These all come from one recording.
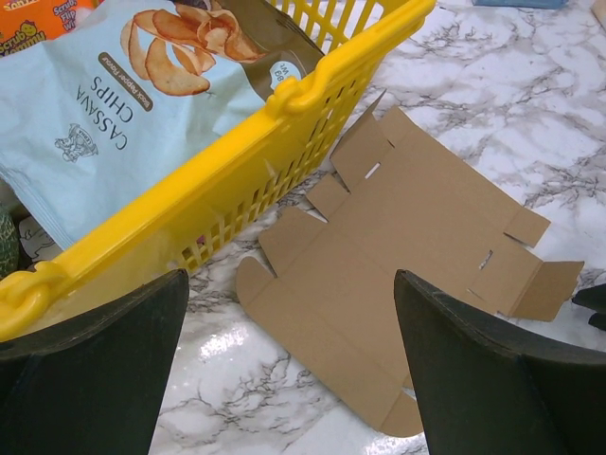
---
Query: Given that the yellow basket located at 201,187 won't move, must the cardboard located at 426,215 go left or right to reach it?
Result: Left
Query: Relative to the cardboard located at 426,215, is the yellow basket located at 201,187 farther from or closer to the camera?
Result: Closer
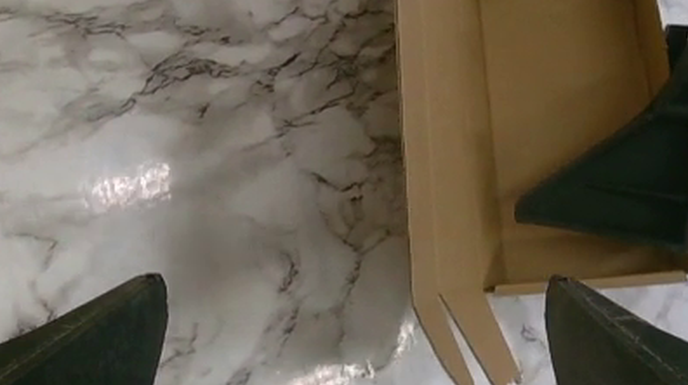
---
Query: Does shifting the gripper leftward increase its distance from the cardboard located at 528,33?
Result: Yes
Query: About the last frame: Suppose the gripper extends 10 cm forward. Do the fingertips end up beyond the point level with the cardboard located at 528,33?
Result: No
